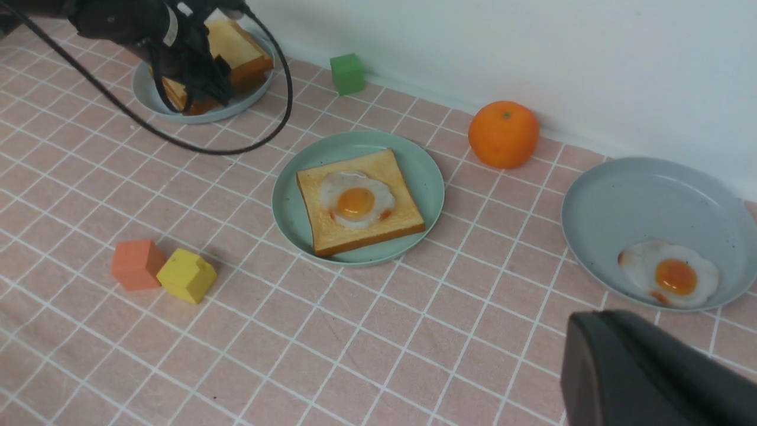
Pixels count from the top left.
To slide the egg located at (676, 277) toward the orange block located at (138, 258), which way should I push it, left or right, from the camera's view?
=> left
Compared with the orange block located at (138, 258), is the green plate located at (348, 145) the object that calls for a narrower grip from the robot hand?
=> no
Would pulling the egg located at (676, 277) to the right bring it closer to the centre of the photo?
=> no
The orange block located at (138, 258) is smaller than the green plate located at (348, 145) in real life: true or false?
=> true
